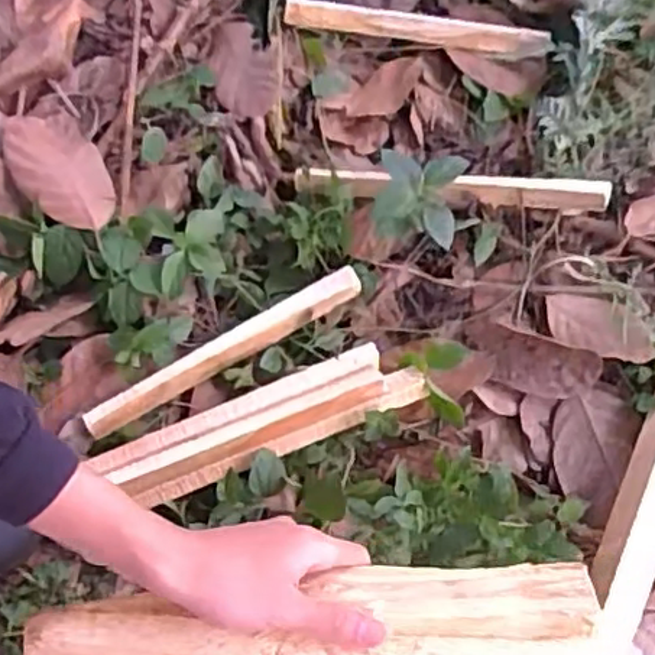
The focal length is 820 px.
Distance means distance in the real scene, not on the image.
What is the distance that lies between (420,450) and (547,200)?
227 mm

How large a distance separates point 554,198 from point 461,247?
8.3 centimetres

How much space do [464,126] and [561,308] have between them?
0.616 feet

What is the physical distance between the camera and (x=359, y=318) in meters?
0.70

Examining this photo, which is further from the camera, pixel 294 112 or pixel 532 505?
pixel 294 112

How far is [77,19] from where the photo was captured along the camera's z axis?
0.74 meters

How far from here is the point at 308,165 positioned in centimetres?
75.6

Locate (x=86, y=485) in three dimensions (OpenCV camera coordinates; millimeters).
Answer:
(-135, 89, 439)

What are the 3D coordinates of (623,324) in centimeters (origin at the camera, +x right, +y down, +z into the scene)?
(24.2, 0.3, 70.0)

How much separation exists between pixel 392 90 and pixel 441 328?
22.9cm

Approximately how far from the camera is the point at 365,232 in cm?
73.4

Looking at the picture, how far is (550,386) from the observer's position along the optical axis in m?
0.69

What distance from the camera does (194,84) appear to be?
752 mm

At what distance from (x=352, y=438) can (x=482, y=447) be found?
0.360 feet

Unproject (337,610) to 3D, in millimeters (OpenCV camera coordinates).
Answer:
(5, 167, 462)

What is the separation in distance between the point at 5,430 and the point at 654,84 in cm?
61.0

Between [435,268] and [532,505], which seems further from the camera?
[435,268]

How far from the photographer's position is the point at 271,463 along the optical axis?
0.64 metres

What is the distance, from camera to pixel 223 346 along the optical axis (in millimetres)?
674

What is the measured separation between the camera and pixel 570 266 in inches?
28.18
